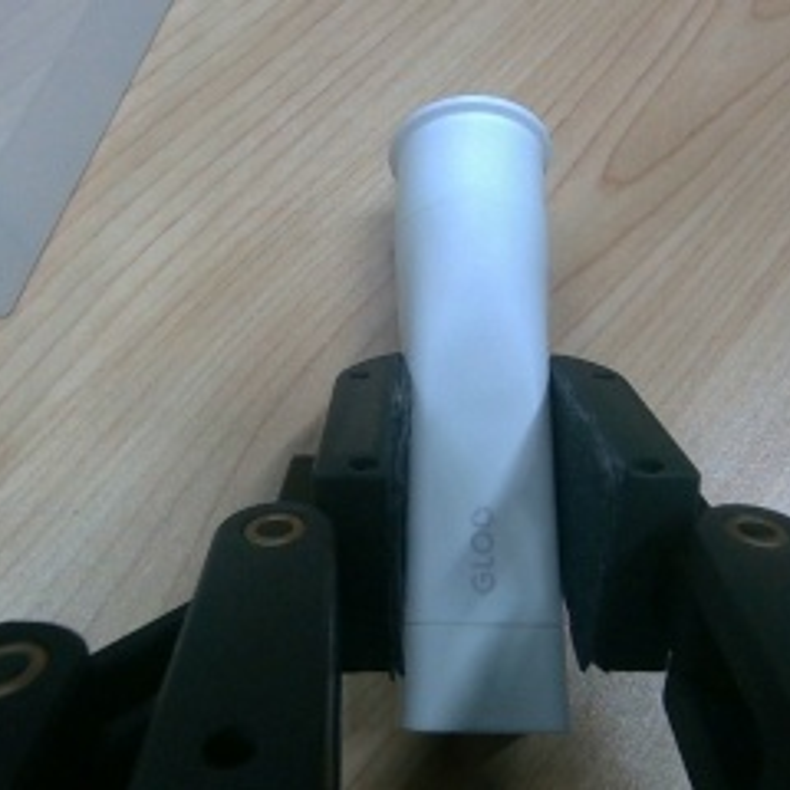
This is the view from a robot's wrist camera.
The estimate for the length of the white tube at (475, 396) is 3.2 inches.
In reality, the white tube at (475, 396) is 0.7 inches wide.
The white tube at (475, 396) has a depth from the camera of 3.5 inches.
